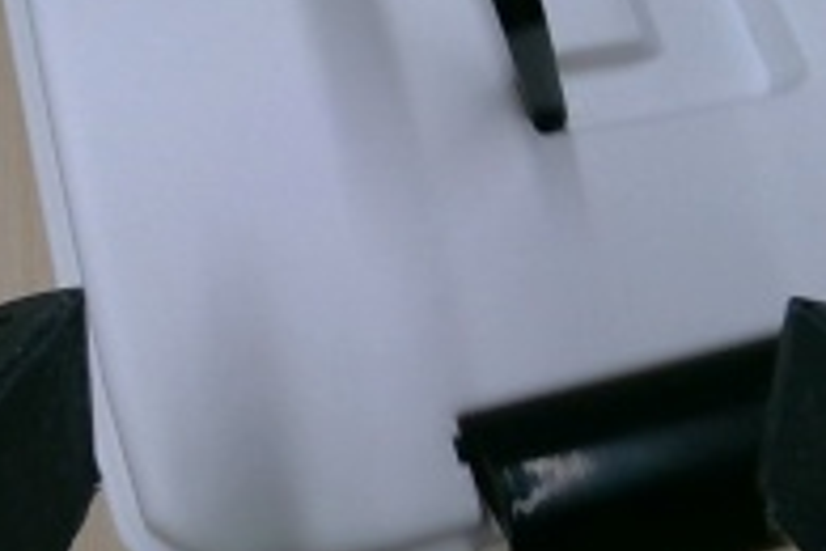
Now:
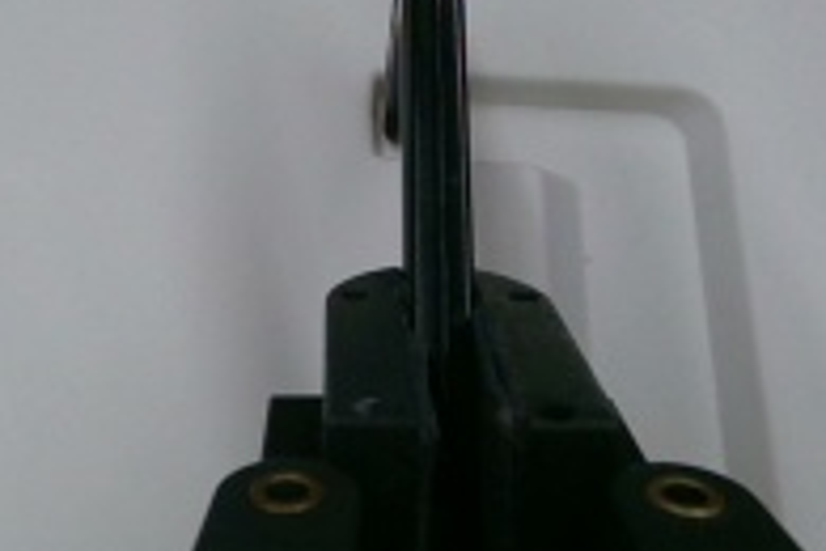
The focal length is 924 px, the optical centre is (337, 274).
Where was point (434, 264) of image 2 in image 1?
moved
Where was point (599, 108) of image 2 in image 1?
out of view
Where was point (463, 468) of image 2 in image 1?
on the gripper
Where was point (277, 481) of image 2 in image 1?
on the gripper
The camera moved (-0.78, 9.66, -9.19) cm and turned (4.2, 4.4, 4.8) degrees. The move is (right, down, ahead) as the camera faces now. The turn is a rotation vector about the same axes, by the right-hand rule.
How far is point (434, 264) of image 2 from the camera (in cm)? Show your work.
Match in image 1: it moved, so can't triangulate
Estimated depth ≈ 9.8 cm
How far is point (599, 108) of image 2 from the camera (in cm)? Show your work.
Match in image 1: out of view, so can't triangulate
Estimated depth ≈ 16.2 cm
